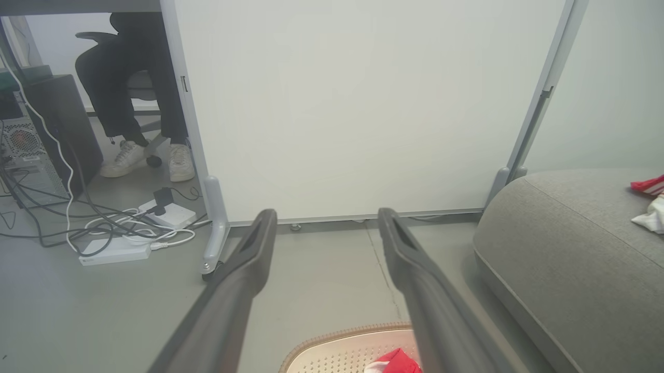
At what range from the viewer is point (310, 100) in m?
0.631

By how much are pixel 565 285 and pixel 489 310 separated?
0.248 meters

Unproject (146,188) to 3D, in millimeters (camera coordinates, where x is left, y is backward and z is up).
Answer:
(828, -1127, -41)

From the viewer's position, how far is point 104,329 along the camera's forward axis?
542 millimetres

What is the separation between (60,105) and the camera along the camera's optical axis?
0.975 m

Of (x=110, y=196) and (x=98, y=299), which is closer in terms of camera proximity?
(x=98, y=299)

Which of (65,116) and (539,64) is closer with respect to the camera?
(539,64)

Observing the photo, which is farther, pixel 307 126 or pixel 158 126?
pixel 158 126

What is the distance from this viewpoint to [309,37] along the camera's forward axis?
0.561 metres

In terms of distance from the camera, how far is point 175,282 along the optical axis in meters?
0.668

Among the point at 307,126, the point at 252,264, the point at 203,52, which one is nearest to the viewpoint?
the point at 252,264

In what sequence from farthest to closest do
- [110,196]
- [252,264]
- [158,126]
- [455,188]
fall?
[158,126] > [110,196] > [455,188] > [252,264]

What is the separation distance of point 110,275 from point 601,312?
1.068 m

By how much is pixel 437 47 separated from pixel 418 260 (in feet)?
2.244

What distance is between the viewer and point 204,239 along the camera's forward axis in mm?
820

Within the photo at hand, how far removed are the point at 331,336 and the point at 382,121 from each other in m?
0.519

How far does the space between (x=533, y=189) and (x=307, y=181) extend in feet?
1.780

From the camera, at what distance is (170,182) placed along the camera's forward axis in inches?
46.91

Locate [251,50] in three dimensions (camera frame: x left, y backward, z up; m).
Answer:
(0.173, -0.556, 0.285)

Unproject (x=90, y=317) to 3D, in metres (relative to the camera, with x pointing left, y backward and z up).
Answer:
(0.565, -0.566, -0.327)

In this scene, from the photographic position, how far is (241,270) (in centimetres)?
7.4

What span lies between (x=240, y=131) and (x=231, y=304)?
0.631 meters

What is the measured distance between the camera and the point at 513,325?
57.3 cm
